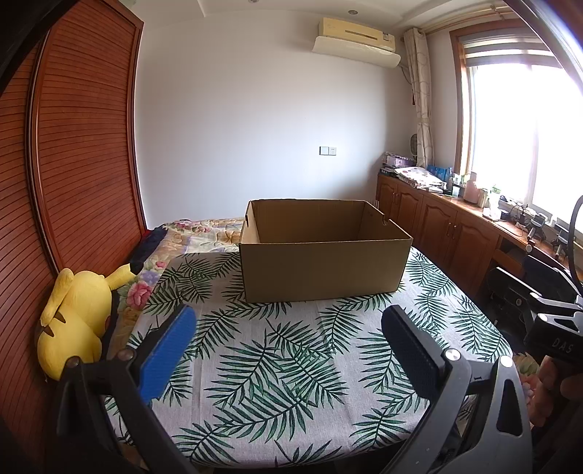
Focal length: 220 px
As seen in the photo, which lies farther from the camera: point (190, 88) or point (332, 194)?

The more distant is point (332, 194).

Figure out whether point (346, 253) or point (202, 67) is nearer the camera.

Point (346, 253), it seems.

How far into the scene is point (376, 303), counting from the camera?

Maybe 0.38 m.

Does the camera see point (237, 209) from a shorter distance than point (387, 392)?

No

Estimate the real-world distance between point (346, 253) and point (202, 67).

Straight line: 2.15 m.

